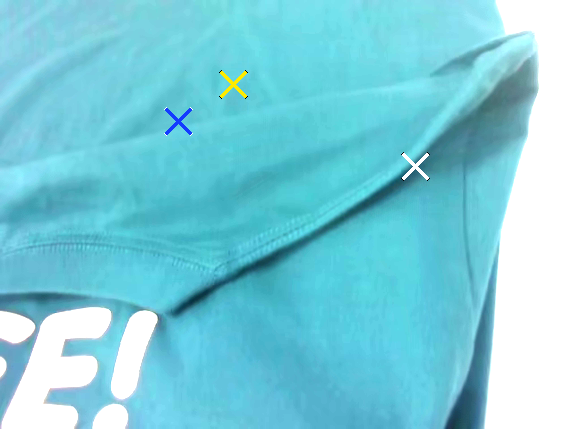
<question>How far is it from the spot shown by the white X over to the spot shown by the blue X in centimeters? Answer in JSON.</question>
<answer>{"estimate_cm": 13.2}</answer>
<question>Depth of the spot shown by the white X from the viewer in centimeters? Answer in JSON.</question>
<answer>{"estimate_cm": 24.6}</answer>
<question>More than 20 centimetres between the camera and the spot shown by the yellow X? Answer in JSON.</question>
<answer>{"estimate": true}</answer>
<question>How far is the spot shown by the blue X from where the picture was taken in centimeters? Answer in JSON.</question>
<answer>{"estimate_cm": 29.7}</answer>
